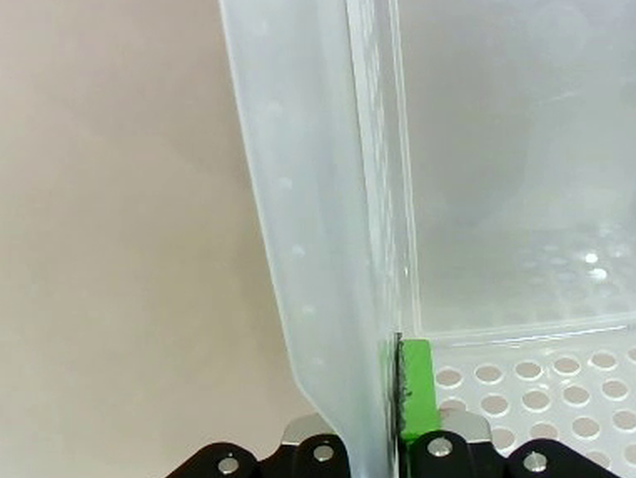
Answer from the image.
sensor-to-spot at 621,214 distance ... 17.8 centimeters
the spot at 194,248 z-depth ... 18.9 centimeters
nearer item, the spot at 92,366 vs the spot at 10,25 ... the spot at 10,25
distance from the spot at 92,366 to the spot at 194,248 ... 7.6 centimeters
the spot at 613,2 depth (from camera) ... 14.5 centimeters
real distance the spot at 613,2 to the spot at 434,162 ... 7.1 centimeters
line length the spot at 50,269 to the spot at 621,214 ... 19.5 centimeters
